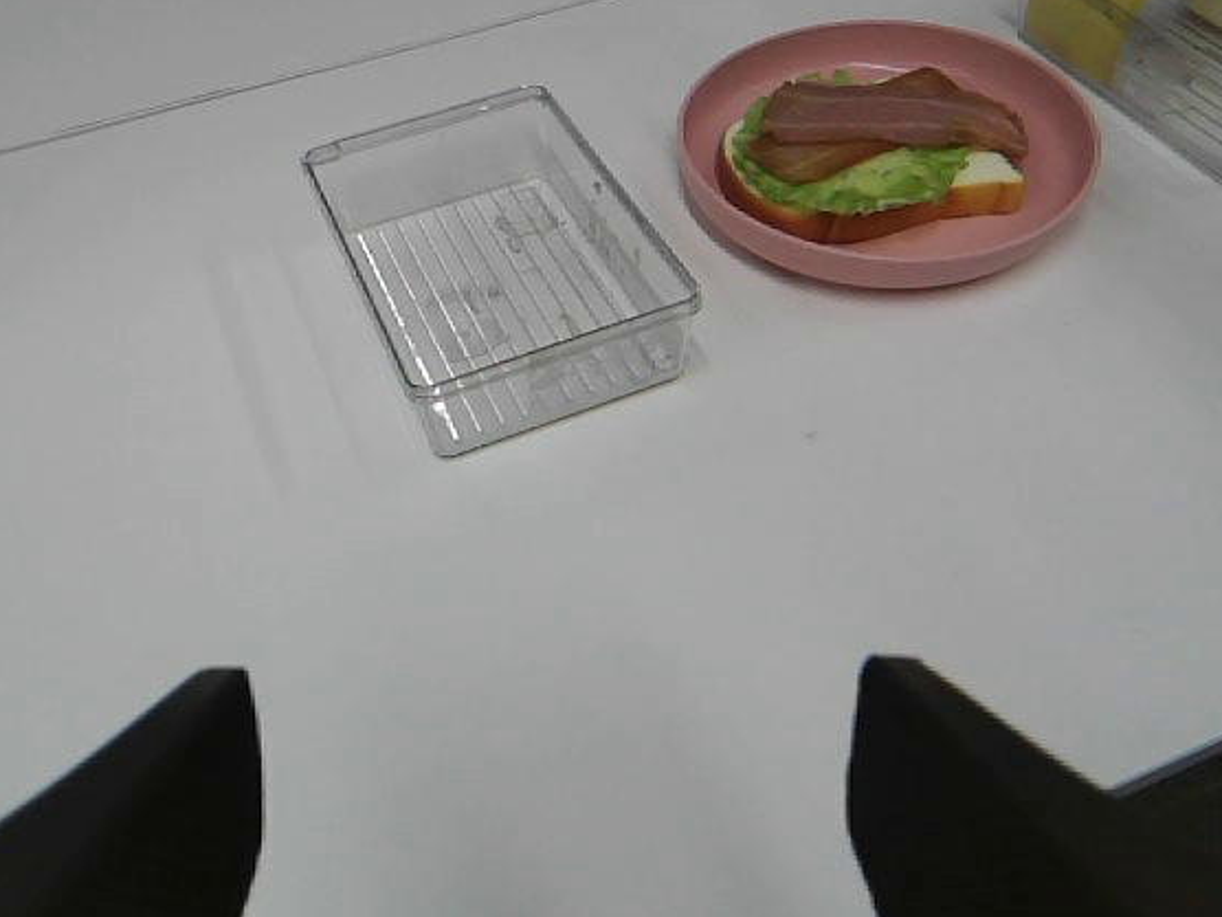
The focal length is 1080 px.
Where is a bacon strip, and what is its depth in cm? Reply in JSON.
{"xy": [917, 106], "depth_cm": 55.8}
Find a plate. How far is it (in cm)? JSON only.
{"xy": [952, 249], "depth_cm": 53.3}
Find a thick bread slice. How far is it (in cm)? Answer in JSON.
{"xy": [990, 188], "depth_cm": 53.6}
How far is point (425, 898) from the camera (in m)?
0.352
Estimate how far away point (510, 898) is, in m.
0.350
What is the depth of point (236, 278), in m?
0.560
